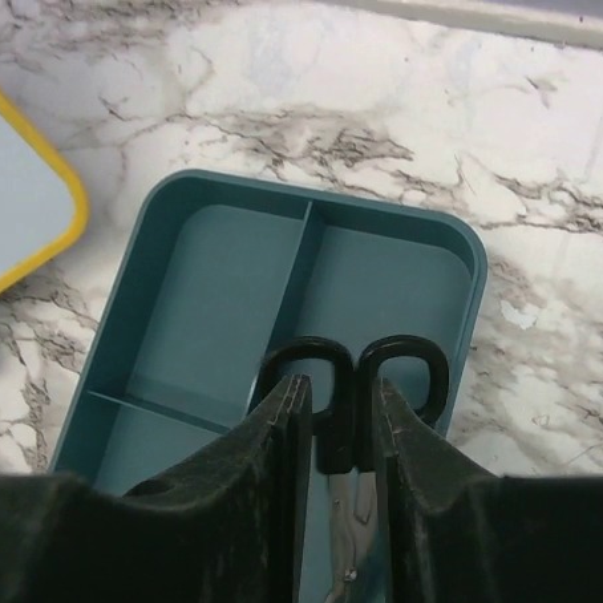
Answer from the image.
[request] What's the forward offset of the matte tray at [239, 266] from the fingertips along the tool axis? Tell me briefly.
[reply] Close to 101 mm.
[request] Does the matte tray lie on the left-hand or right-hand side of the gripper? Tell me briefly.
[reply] left
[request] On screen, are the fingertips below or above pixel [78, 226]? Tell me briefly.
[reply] In the picture, the fingertips are below pixel [78, 226].
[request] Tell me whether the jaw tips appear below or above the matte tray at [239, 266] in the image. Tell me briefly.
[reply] In the image, the jaw tips are below the matte tray at [239, 266].
